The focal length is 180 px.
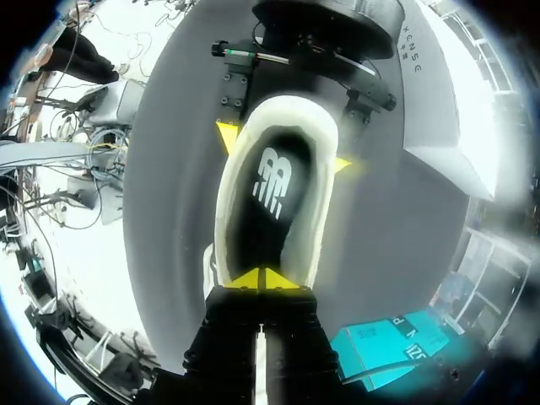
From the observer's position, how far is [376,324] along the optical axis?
24.7 centimetres

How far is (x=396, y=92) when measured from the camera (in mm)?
174

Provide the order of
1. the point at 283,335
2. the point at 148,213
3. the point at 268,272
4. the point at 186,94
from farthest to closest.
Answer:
the point at 148,213, the point at 186,94, the point at 268,272, the point at 283,335

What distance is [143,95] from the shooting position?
166mm

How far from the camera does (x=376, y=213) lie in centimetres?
20.9

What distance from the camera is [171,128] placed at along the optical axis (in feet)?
0.59

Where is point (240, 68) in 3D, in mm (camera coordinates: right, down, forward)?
(-19, -104, 108)

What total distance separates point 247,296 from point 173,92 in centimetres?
23.1

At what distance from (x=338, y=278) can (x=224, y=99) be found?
25.8cm

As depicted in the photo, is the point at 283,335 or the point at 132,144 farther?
the point at 132,144

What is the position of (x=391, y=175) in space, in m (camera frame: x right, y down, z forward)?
(0.176, -0.039, 0.199)

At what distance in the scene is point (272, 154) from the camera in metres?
0.15

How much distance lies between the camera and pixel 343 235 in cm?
21.3

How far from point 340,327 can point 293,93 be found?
1.263ft

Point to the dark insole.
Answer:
[272,181]

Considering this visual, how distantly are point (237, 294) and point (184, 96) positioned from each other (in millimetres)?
214

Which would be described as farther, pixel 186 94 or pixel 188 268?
pixel 188 268

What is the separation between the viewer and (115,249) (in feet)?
3.32
